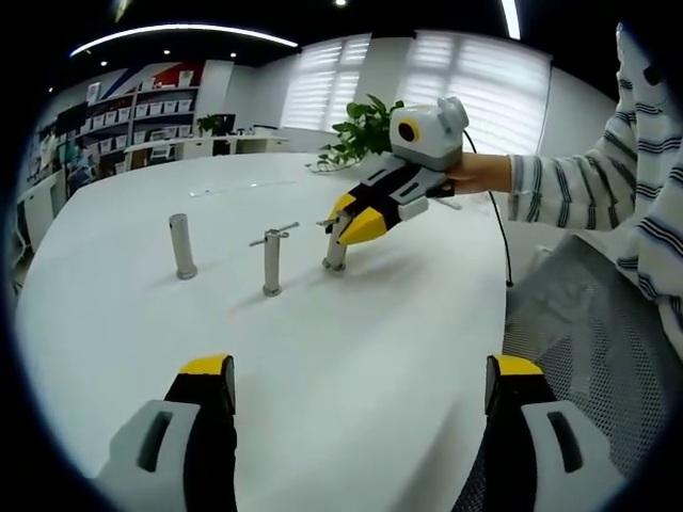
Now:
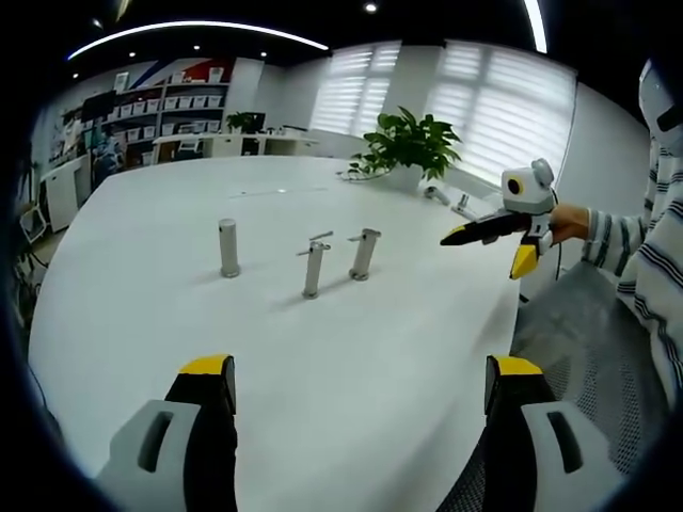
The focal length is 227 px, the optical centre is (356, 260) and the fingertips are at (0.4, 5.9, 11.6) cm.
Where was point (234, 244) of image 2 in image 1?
[187, 241]
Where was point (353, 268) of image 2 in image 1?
[327, 258]
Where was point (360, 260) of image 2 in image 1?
[333, 250]
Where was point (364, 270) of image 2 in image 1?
[339, 260]
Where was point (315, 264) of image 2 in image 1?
[272, 254]
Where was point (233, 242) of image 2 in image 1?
[185, 239]
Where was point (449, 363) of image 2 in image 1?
[441, 355]
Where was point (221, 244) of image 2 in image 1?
[173, 242]
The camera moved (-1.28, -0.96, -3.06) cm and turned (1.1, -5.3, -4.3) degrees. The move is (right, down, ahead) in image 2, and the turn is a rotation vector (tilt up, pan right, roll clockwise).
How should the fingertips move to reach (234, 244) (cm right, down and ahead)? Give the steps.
Same point in image 1: (187, 241)
Lens distortion: too large to triangulate
Estimated depth ≈ 22.2 cm
Right of the camera ≈ -13.4 cm
Down from the camera ≈ -1.8 cm
From the fingertips = (right, down, depth) - fingertips = (-13.4, -1.8, 22.2) - (0.4, 5.9, 11.6) = (-13.8, -7.7, 10.6) cm
Between the fingers? no
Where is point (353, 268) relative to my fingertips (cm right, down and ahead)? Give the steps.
Same point in image 1: (327, 258)
Lens distortion: small
With the camera's turn undone = (327, 258) rotated by (-1.1, 5.3, 4.3) degrees = (348, 261)
Shift in y = 261 - 268 = -7 px, too small to triangulate
Estimated depth ≈ 29.4 cm
Right of the camera = (x - centre x) × depth / focal length = (353 - 356) × 29.4 / 227 = -0.4 cm
Down from the camera = (y - centre y) × depth / focal length = (268 - 260) × 29.4 / 227 = 1.0 cm
From the fingertips = (right, down, depth) - fingertips = (-0.4, 1.0, 29.4) - (0.4, 5.9, 11.6) = (-0.8, -4.9, 17.8) cm
Between the fingers? no
